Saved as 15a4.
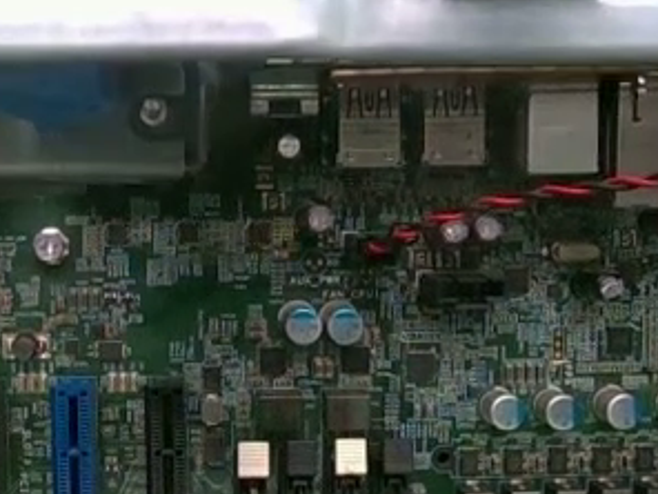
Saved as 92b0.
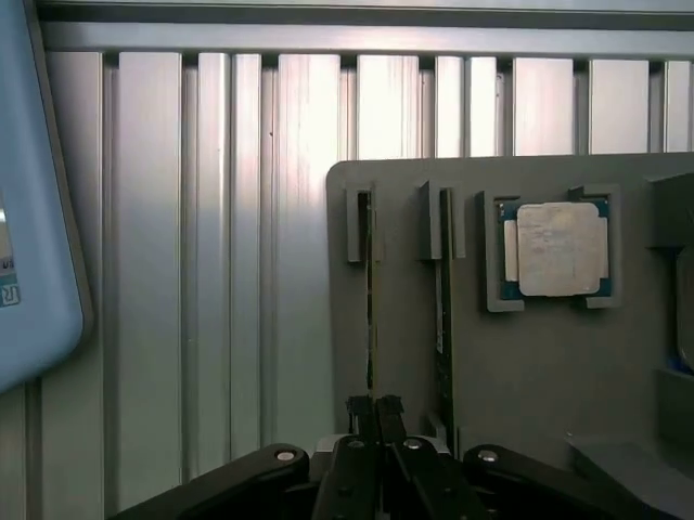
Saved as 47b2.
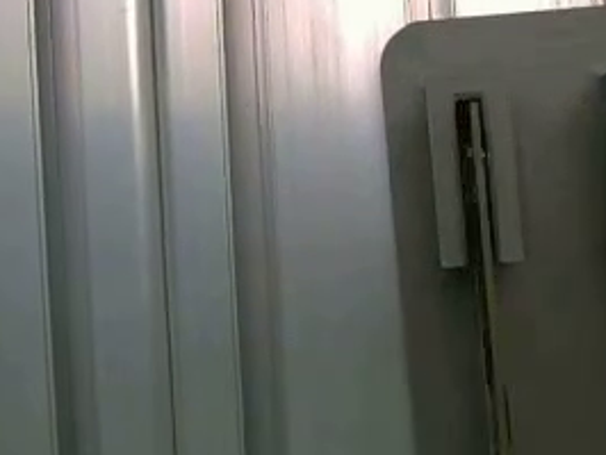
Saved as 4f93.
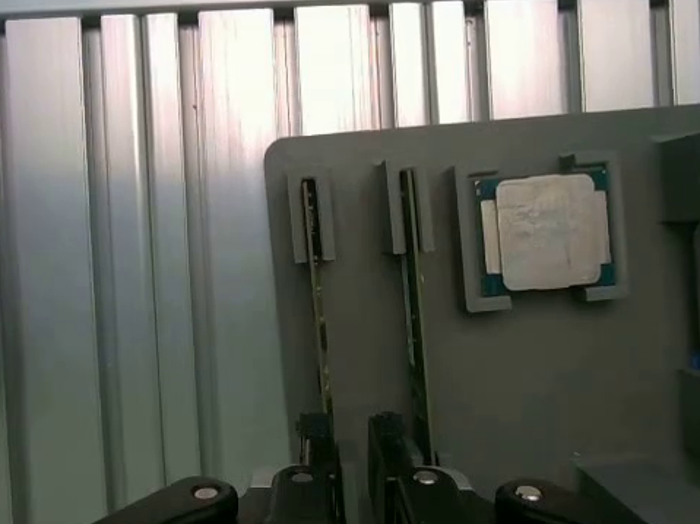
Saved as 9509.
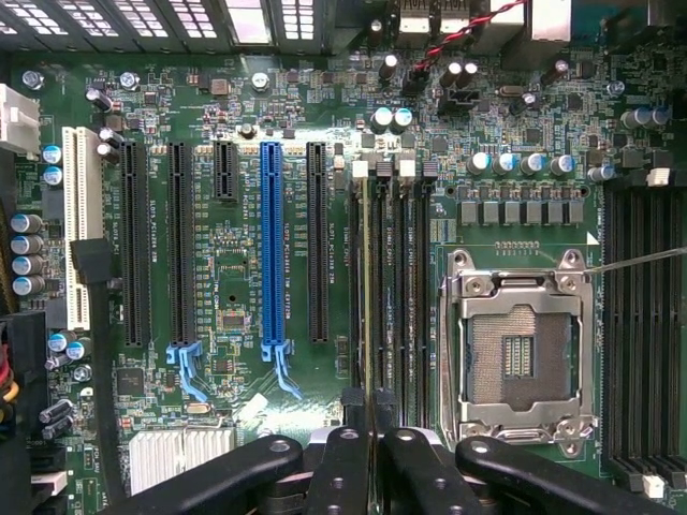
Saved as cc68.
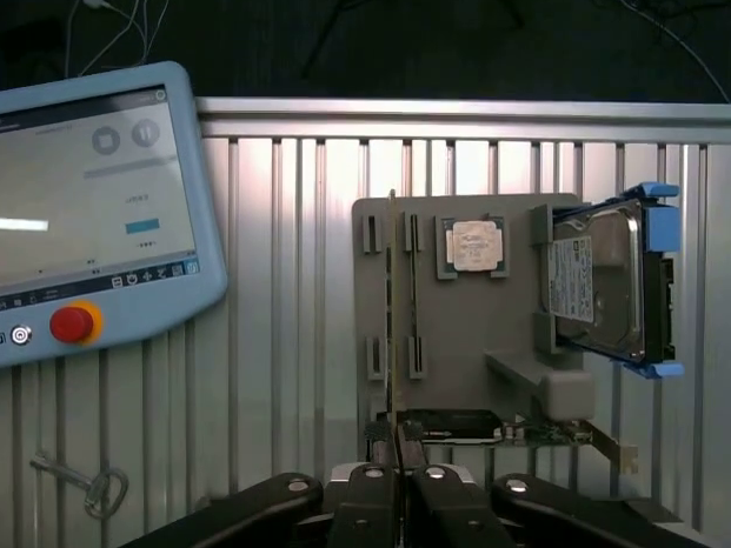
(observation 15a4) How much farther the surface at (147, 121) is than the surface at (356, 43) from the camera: 0.037 meters.
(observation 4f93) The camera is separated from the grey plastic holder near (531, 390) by 0.241 meters.
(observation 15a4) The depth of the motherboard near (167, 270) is 0.194 meters.
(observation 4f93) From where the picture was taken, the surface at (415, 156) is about 0.233 meters away.
